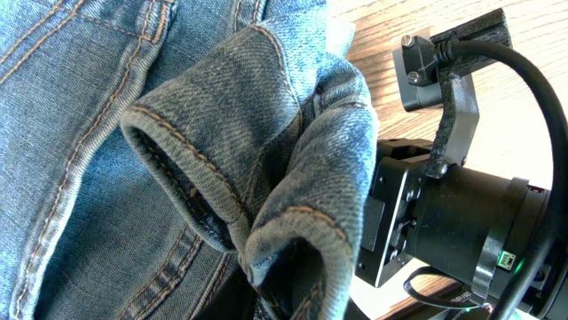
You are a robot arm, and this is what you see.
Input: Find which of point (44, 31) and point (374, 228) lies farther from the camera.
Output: Point (44, 31)
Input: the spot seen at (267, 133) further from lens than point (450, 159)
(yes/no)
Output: No
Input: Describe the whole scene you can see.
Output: Blue denim with visible stitched seams fills the left and middle of the view, with part of it bunched up into folds. On the right is a black robotic arm with a thick cable and a small green light. A light wood-grain surface shows behind them.
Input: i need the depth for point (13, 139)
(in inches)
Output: 7.1 inches
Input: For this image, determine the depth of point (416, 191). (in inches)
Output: 5.6 inches
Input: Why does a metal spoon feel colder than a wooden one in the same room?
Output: Metal conducts heat away from your hand faster than wood does.
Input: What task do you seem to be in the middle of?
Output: Handling or folding clothing
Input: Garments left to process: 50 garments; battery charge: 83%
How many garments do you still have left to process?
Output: 50 garments
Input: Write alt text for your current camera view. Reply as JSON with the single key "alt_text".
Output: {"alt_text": "Close-up of bunched blue denim with tan stitching beside a black robotic arm over a light wood surface."}
